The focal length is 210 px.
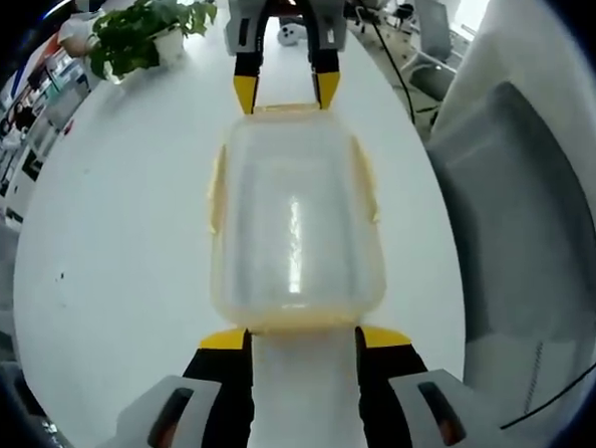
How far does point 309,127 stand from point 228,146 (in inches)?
4.30

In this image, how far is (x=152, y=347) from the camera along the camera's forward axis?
15.9cm

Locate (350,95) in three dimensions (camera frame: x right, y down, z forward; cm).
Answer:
(8.4, -21.0, 29.6)

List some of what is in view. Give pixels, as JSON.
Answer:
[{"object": "glossy white table", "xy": [117, 219]}]

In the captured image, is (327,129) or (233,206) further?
(327,129)

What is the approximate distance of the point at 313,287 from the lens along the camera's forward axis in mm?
186

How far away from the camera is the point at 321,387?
5.91 inches

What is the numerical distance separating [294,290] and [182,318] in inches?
4.62

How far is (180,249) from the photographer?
0.201m

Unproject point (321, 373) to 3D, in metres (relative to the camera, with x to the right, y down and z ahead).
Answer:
(0.020, 0.133, 0.156)

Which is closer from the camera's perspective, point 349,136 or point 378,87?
point 349,136

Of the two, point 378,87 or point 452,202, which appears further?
point 378,87

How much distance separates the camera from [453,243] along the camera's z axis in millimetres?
201

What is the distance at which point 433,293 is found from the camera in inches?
7.11

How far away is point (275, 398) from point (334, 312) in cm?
10.1

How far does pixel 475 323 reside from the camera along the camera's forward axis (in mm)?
167

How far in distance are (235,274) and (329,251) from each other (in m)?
0.092

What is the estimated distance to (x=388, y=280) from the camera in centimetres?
18.8
